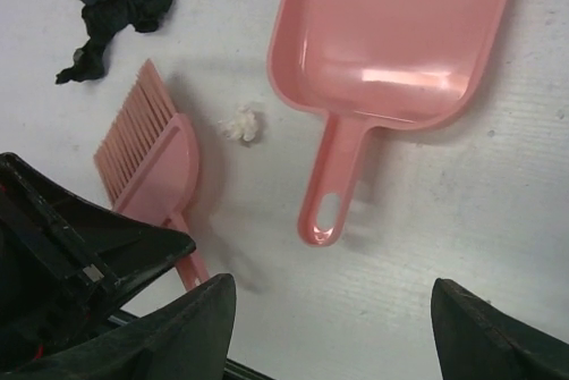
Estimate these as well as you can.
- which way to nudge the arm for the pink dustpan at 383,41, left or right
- right
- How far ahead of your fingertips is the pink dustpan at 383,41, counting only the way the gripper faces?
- 193 mm
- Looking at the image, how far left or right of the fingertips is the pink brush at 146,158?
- left: 145 mm
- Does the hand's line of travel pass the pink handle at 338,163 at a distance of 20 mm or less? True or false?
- false
